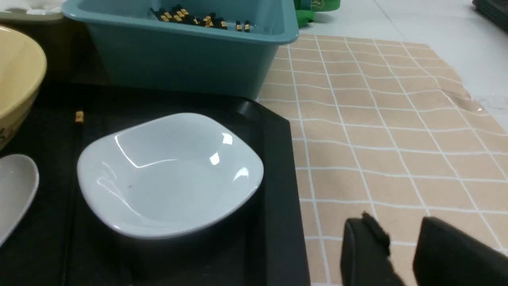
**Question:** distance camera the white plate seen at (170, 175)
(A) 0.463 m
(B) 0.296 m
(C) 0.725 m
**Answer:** (B)

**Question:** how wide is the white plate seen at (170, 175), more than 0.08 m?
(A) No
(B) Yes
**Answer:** (B)

